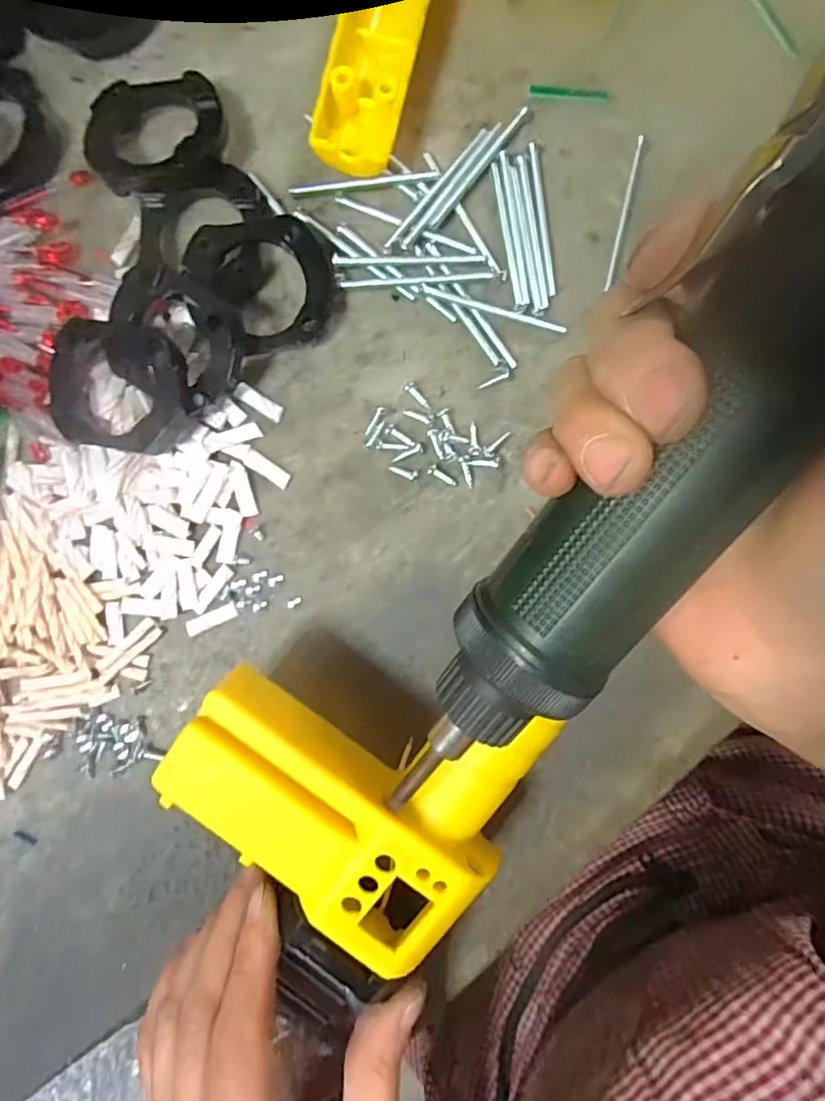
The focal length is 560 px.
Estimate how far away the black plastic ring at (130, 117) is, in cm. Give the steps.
Endpoints: (83, 135), (224, 135)
Actual size ~ 5.9 cm
Size in pixels = 224 - 83 = 141 px
Distance from the camera = focal length * actual size / size in pixels = 560 * 5.9 / 141 = 23.4 cm
